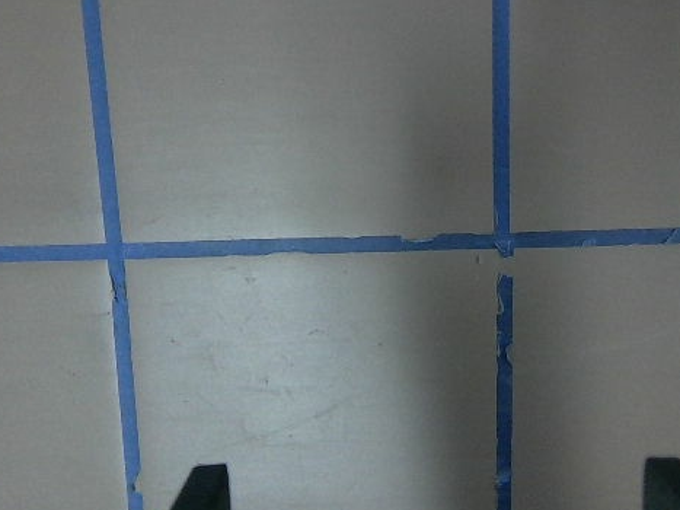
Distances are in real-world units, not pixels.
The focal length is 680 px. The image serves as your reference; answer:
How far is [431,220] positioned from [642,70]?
156 mm

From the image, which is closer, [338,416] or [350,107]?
[350,107]

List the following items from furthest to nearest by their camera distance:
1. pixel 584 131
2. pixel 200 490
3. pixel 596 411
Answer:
pixel 596 411 > pixel 584 131 > pixel 200 490

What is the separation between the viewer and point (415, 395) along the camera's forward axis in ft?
1.438

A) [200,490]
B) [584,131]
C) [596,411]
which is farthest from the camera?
[596,411]

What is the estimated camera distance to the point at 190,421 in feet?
1.473

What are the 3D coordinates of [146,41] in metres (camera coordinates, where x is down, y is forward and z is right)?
(-0.127, 0.406, -0.115)

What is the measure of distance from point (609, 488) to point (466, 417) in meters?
0.108

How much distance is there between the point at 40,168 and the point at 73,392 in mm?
144

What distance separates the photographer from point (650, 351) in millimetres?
425

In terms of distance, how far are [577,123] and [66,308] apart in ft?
1.111

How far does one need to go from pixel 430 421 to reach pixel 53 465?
24.9 centimetres

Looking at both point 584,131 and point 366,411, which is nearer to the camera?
point 584,131

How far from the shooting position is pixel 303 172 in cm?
41.5

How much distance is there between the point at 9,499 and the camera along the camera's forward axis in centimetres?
46.5

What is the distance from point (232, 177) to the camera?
41.8 cm

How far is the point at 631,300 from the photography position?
420 millimetres

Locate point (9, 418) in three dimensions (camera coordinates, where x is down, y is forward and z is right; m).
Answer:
(0.106, 0.454, -0.214)

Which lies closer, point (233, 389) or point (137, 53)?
point (137, 53)

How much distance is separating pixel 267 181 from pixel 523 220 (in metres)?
0.161

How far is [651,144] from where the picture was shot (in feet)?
1.317

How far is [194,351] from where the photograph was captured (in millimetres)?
440

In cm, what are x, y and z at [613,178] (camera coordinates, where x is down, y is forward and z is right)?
(-4.7, 40.6, 16.9)
